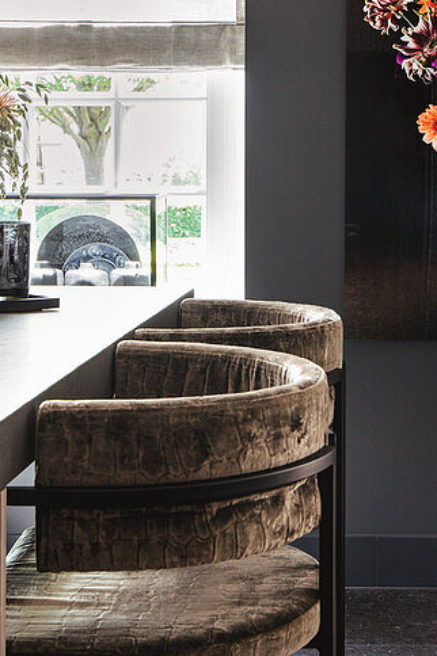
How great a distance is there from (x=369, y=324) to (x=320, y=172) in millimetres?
494

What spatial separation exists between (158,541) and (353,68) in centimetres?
235

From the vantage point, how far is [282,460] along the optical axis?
1.41 m

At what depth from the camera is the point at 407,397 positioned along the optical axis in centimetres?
357

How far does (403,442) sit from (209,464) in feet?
7.66

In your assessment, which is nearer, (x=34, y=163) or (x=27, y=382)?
(x=27, y=382)

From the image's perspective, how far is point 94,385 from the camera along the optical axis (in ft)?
5.48

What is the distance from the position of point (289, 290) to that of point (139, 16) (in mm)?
988

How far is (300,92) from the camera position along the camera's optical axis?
11.4 ft

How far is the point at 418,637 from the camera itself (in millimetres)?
3240

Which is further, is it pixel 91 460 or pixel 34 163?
pixel 34 163

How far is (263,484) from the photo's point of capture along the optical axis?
1380 millimetres

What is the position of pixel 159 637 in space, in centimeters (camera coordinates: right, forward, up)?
(-7, 149, -38)

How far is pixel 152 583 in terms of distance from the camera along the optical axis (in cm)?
173

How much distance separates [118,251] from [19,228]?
4.50ft

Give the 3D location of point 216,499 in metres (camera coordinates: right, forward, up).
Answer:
(0.00, 1.35, -0.19)

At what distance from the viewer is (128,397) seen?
70.0 inches

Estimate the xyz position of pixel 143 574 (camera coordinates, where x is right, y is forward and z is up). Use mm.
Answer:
(-109, 1777, -360)

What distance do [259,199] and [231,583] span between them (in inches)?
78.8

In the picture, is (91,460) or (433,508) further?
(433,508)

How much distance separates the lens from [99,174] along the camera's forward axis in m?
3.69
